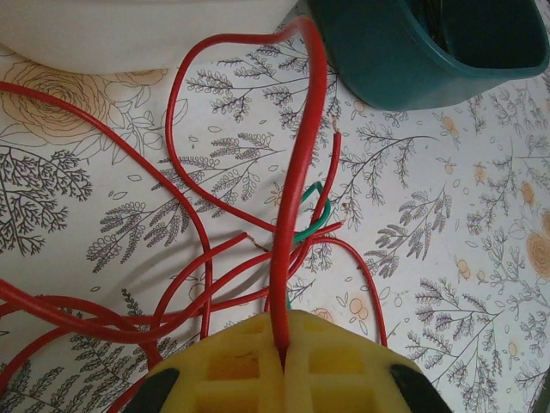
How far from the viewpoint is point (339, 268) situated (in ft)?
0.61

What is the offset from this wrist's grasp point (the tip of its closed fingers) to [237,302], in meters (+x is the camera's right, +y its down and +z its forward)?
(-0.020, 0.009, 0.059)

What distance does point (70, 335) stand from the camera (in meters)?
0.12

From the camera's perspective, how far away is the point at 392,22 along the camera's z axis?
16.8cm

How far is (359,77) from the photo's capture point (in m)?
0.21

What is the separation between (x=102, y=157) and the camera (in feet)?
0.47

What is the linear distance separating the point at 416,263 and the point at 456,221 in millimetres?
57

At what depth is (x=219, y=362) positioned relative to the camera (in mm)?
71

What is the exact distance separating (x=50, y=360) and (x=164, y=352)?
0.04 m

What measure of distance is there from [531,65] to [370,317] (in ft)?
0.68

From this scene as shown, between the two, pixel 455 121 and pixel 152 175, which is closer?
pixel 152 175

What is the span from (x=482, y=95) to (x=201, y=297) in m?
0.31

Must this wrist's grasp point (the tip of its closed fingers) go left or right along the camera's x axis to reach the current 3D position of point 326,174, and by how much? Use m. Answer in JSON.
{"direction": "right", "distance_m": 0.027}

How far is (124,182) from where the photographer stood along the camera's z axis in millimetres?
145

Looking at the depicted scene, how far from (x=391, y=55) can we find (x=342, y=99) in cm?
4.6

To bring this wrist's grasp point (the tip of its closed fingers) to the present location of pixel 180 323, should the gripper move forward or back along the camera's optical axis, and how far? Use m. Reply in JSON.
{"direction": "forward", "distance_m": 0.040}

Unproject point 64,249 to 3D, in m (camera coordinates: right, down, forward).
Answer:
(-0.083, 0.016, 0.129)

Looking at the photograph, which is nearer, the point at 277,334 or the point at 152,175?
the point at 277,334

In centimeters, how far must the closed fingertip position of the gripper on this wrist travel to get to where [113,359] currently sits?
7.6

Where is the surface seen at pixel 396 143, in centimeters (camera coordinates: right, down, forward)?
(8.3, -4.5, 23.4)

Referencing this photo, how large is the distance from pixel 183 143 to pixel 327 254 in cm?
9.5

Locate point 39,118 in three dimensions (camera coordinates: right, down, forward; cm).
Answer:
(-9.8, -3.7, 13.7)

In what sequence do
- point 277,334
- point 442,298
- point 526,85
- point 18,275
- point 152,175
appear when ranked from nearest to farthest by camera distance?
point 277,334 → point 18,275 → point 152,175 → point 442,298 → point 526,85

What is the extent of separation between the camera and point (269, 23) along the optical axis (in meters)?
0.16

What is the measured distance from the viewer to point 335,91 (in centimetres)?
22.0

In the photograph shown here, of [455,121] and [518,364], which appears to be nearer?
[518,364]

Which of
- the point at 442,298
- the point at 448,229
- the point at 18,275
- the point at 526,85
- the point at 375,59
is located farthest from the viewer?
the point at 526,85
